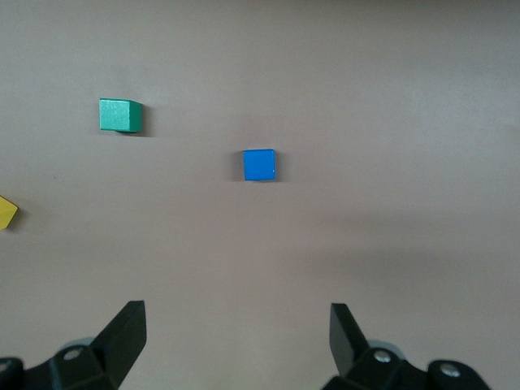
Relative to the TCP, is the blue cube off to the right? -> yes
What's the camera's distance to the blue cube? -> 0.51 m
Tell me whether the blue cube is above or below the gripper axis in the wrist view, and how far. -> up by 0.07 m
